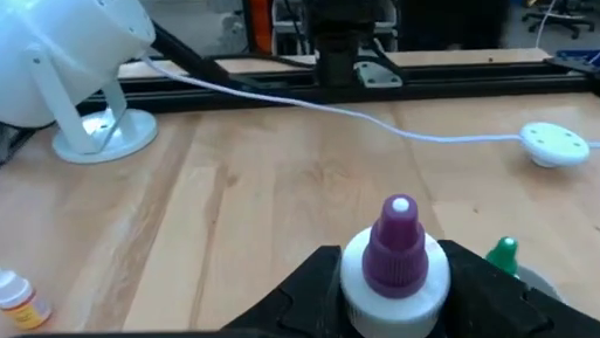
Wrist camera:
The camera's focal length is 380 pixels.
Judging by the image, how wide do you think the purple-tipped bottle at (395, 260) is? 1.3 cm.
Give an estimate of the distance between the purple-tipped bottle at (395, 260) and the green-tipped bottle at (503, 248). 8.0 cm.
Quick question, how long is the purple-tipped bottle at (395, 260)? 2.2 cm.
